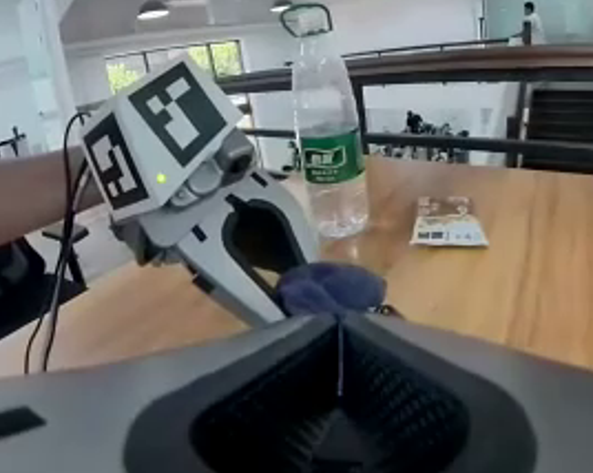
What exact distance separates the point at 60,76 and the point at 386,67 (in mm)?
3409

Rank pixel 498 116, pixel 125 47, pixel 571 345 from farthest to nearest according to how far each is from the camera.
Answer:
1. pixel 125 47
2. pixel 498 116
3. pixel 571 345

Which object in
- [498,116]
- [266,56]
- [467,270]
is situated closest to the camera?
[467,270]

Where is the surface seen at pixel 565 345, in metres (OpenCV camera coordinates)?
(0.241, 0.117, 0.256)

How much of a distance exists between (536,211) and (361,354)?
484mm

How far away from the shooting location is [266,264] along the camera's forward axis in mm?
282

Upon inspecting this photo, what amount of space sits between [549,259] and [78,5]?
6441mm

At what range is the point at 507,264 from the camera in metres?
0.367

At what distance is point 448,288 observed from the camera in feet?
1.204

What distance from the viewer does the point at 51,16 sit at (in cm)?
245.4

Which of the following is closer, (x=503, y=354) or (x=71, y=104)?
(x=503, y=354)

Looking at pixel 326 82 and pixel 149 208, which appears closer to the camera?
pixel 149 208

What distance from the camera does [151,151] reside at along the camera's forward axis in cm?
17.0

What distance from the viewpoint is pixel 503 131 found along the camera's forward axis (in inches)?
138.72

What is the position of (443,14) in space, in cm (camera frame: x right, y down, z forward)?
(258.6, -387.7, 463.3)

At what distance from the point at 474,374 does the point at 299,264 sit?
0.186 metres

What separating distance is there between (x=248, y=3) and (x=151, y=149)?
272.39 inches

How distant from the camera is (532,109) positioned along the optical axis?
4.247 m

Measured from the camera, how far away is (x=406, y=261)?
0.427 meters

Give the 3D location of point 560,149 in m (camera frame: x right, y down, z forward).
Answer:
(0.581, -0.165, 0.578)

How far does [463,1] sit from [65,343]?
21.503 feet

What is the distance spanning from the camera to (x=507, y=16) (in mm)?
4246

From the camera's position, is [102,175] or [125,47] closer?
[102,175]
